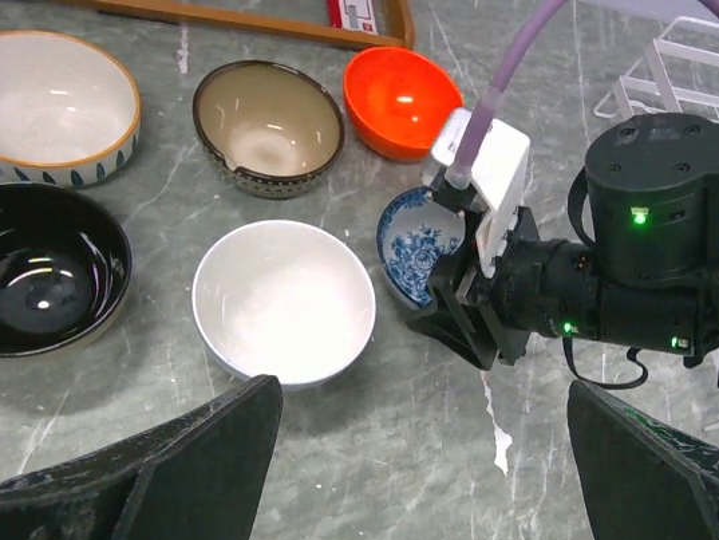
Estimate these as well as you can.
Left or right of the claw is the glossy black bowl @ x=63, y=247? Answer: Going by the photo, left.
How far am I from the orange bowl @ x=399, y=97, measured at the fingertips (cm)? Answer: That's about 42.0 centimeters.
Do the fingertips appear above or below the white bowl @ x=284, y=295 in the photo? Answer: In the photo, the fingertips are below the white bowl @ x=284, y=295.
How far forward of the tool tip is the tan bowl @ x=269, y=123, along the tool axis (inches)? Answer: Close to 13.0 inches.
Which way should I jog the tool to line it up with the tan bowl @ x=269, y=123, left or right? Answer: Going by the photo, left.
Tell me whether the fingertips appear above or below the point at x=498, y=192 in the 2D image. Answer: The fingertips appear below the point at x=498, y=192 in the 2D image.
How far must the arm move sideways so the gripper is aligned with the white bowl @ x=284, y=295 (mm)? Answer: 110 millimeters left, more or less.
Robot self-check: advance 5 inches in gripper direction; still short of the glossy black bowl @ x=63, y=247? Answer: yes
